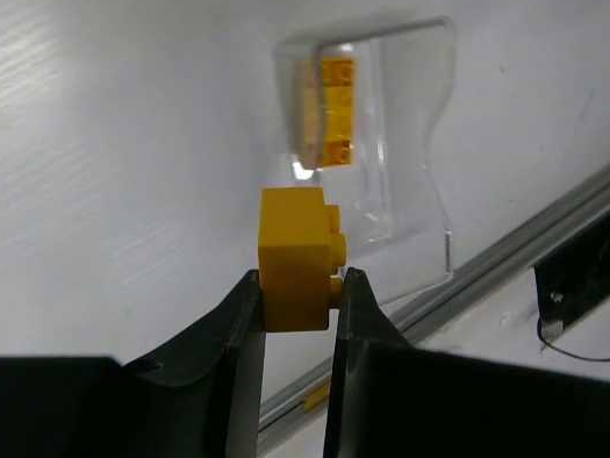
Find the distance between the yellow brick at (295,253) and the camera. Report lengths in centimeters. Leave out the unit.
12
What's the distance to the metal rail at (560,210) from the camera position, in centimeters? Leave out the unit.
43
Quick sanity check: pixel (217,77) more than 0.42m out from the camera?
No
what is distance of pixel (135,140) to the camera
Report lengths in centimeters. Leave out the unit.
25
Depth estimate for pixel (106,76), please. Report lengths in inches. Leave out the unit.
9
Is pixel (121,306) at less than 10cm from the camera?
No
